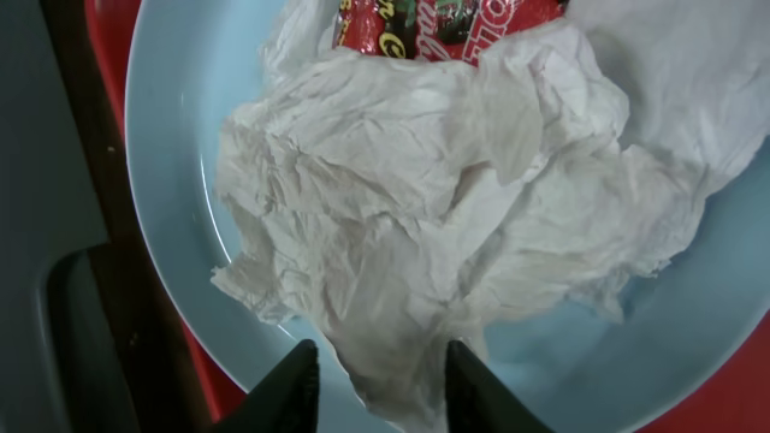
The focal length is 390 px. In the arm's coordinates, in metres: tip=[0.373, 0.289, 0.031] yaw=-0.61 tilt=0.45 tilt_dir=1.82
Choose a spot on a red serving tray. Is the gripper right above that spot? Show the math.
Red serving tray: at (726, 407)
Spot straight below the gripper: (380, 358)
Error right in the picture ≈ 0.085 m
Error up in the picture ≈ -0.016 m
Picture right, in the arm's axes = (cos(yaw), sin(yaw)) = (cos(-0.61), sin(-0.61)) = (0.820, -0.573)
Picture up, in the arm's axes = (-sin(yaw), cos(yaw)) = (0.573, 0.820)
Move = error right × picture right + error up × picture up = 0.085 × (0.820, -0.573) + (-0.016) × (0.573, 0.820) = (0.061, -0.062) m
New position = tip + move = (0.373, 0.289) + (0.061, -0.062) = (0.434, 0.227) m
Length of the move = √(0.061² + (-0.062)²) = 0.087 m
Lined up (within 0.02 m)? 0.087 ≥ 0.02, so no
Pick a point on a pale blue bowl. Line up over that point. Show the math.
Pale blue bowl: at (597, 373)
Spot straight below the gripper: (380, 358)
Error right in the picture ≈ 0.052 m
Error up in the picture ≈ -0.008 m
Picture right, in the arm's axes = (cos(yaw), sin(yaw)) = (cos(-0.61), sin(-0.61)) = (0.820, -0.573)
Picture up, in the arm's axes = (-sin(yaw), cos(yaw)) = (0.573, 0.820)
Move = error right × picture right + error up × picture up = 0.052 × (0.820, -0.573) + (-0.008) × (0.573, 0.820) = (0.038, -0.036) m
New position = tip + move = (0.373, 0.289) + (0.038, -0.036) = (0.411, 0.253) m
Length of the move = √(0.038² + (-0.036)²) = 0.052 m
Lined up before moving (within 0.02 m)? 0.052 ≥ 0.02, so no
